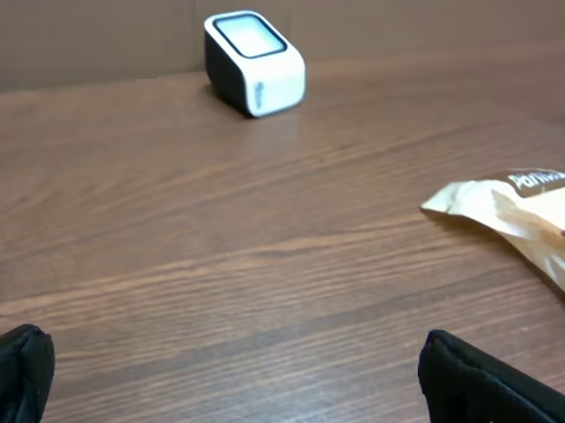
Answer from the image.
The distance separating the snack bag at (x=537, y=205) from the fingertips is 303 mm.
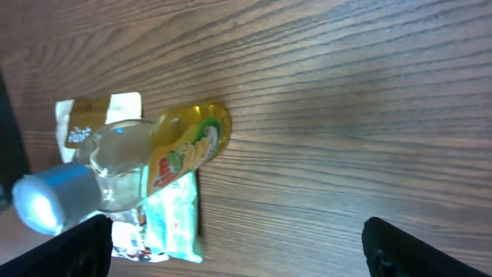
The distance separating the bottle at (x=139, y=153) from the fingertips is 90 mm.
